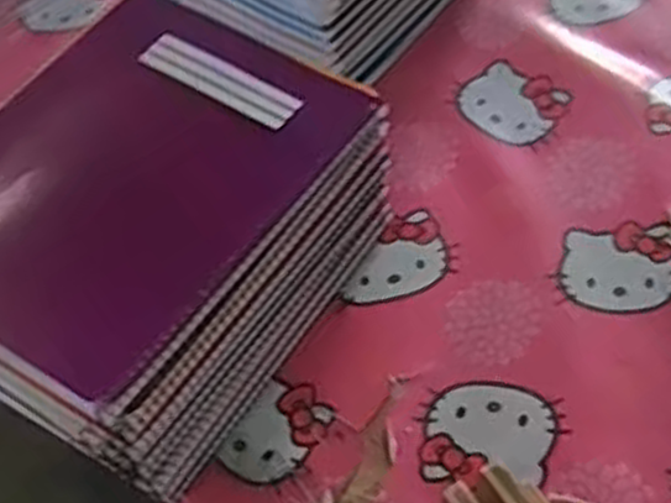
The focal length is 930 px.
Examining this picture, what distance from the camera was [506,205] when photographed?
667 mm

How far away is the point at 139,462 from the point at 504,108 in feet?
1.27

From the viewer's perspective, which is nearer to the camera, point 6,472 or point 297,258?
point 297,258

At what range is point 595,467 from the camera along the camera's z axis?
1.795 ft

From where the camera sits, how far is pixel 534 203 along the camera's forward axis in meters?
0.67

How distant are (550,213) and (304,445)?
242mm

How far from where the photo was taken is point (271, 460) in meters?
0.57

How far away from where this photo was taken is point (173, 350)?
0.49 metres

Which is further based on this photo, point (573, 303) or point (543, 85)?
point (543, 85)

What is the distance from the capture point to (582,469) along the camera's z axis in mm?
548

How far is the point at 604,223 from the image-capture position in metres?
0.65

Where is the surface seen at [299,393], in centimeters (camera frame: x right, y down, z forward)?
(-2.3, 9.1, 59.5)

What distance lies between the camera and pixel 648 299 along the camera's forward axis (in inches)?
24.03

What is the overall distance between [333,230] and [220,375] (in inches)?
4.61

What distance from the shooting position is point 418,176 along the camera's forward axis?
2.254 ft

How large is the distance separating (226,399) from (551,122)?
32.7cm

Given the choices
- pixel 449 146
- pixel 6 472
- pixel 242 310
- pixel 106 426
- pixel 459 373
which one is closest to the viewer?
pixel 106 426

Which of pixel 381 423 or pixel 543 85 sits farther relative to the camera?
pixel 543 85

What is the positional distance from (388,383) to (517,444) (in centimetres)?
9.0

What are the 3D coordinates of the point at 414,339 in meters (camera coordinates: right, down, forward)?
(0.052, 0.058, 0.611)

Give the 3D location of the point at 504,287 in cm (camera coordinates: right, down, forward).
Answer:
(11.5, 2.4, 62.9)

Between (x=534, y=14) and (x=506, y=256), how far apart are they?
23.8 cm

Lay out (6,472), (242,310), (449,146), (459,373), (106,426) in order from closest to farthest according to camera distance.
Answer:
(106,426) → (242,310) → (459,373) → (449,146) → (6,472)
